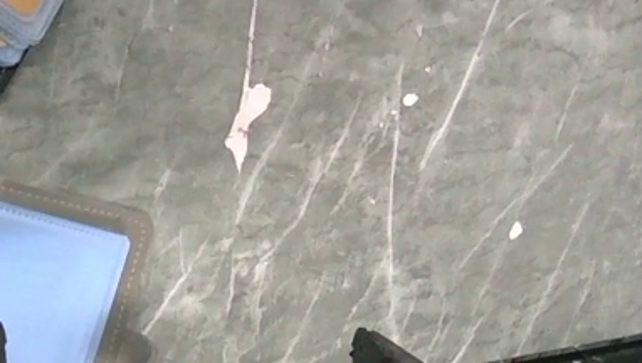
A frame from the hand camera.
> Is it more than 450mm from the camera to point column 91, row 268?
no
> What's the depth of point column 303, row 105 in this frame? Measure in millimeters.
About 294mm from the camera.
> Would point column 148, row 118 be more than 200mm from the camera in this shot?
yes
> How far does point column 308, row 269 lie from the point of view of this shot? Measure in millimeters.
I'd say 311mm.
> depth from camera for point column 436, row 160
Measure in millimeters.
Somewhere near 346mm.
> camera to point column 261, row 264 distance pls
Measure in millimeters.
Maybe 295mm.
